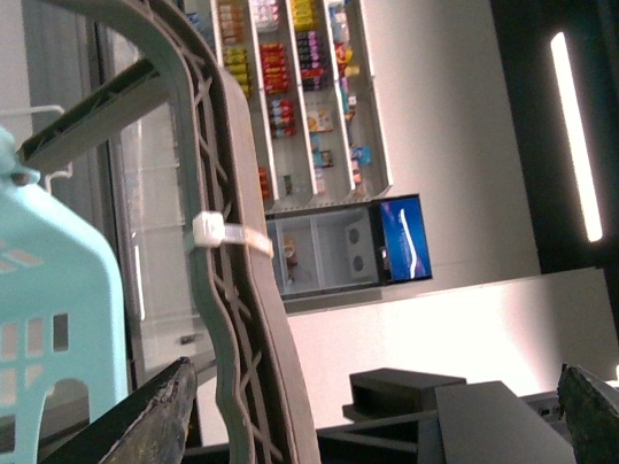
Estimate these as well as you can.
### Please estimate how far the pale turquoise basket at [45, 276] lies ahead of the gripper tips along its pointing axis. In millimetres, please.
~168 millimeters

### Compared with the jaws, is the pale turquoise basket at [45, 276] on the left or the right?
left

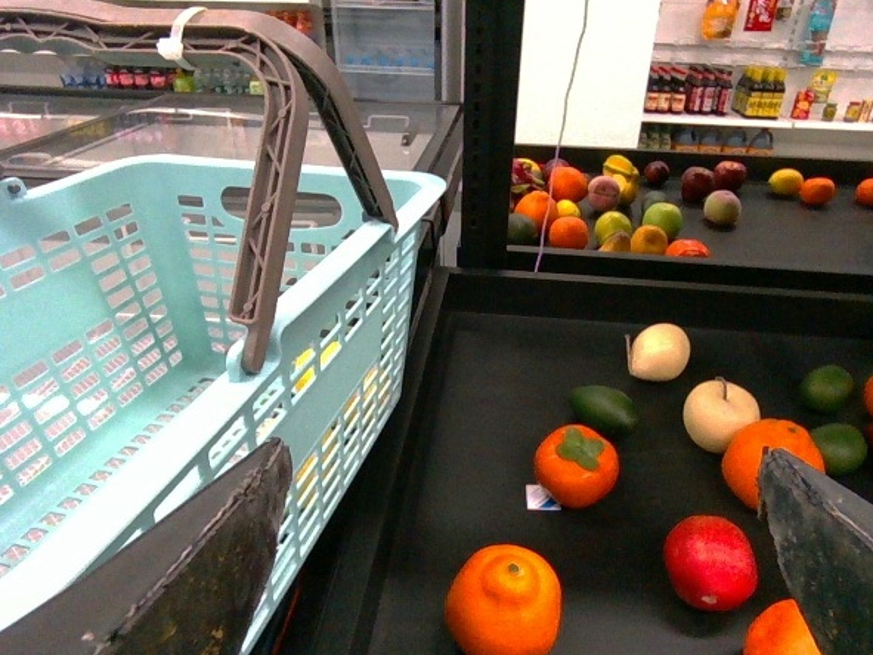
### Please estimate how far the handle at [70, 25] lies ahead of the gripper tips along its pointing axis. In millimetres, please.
~195 millimeters

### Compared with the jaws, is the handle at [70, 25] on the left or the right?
left

